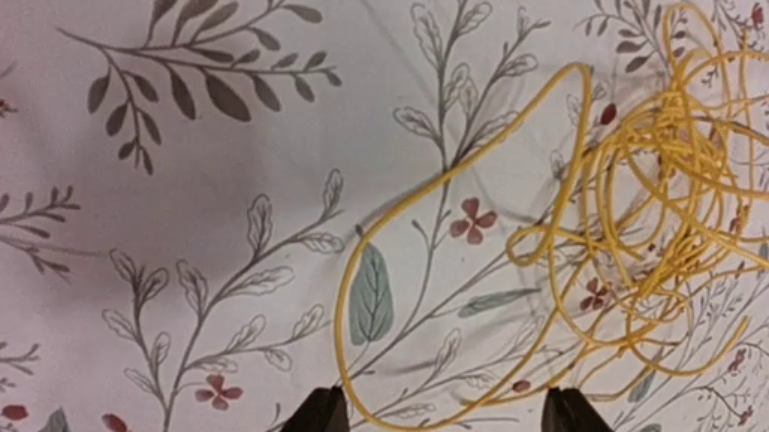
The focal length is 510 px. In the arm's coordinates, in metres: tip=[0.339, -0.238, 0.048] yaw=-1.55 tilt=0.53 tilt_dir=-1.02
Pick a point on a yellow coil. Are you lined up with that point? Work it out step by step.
Yellow coil: at (693, 189)
Where the gripper would land: (369, 312)
Gap right in the image ≈ 0.132 m
Gap up in the image ≈ 0.018 m
Image right, in the arm's axes = (cos(yaw), sin(yaw)) = (cos(-1.55), sin(-1.55)) = (0.021, -1.000)
Image up, in the arm's axes = (-sin(yaw), cos(yaw)) = (1.000, 0.021)
Move = gap right × image right + gap up × image up = 0.132 × (0.021, -1.000) + 0.018 × (1.000, 0.021) = (0.021, -0.132) m
New position = tip + move = (0.339, -0.238) + (0.021, -0.132) = (0.360, -0.370) m
Distance to move = √(0.021² + (-0.132)²) = 0.134 m
Lined up (within 0.02 m)? 0.134 ≥ 0.02, so no
